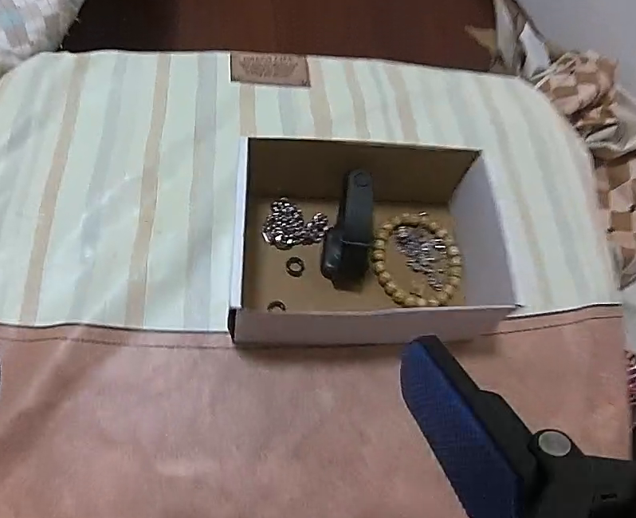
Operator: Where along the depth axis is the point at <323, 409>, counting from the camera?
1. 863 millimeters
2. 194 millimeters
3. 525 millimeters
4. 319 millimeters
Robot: 4. 319 millimeters
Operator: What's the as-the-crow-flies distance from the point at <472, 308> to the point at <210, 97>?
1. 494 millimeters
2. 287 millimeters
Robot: 2. 287 millimeters
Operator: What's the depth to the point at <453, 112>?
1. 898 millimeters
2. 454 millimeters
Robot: 2. 454 millimeters
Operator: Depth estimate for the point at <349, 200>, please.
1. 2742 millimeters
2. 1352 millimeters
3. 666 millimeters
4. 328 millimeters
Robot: 4. 328 millimeters
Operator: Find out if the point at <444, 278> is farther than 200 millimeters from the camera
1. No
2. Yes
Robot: 2. Yes
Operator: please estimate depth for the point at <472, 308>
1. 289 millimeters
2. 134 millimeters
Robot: 1. 289 millimeters
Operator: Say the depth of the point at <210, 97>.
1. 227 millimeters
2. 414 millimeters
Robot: 2. 414 millimeters
